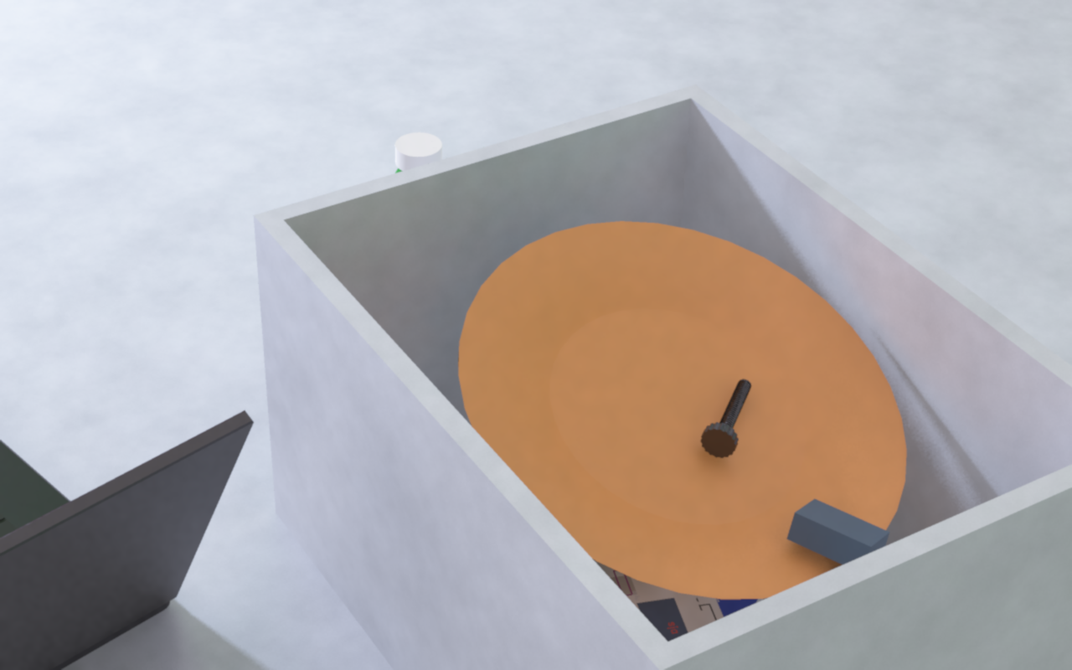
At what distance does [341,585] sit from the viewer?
1164mm

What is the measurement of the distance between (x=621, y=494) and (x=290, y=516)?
274 millimetres

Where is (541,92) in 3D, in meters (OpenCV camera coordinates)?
(0.005, -0.203, 1.661)

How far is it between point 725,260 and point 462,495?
253 mm

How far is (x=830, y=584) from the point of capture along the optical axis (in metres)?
0.874

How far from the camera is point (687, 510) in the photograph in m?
1.023

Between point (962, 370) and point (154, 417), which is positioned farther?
point (154, 417)

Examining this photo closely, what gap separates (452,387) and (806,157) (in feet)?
1.549

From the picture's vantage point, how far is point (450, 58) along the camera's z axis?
1705 millimetres

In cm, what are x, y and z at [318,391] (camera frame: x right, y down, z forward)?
(-12.0, 3.1, 109.6)

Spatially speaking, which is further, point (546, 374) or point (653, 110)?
point (653, 110)

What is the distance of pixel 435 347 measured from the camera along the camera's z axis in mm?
1213

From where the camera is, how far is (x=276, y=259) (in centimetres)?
109.0

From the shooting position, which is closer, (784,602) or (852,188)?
(784,602)

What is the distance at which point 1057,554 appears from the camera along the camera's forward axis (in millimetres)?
957

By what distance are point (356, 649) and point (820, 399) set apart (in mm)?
301

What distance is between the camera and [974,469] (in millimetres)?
1082
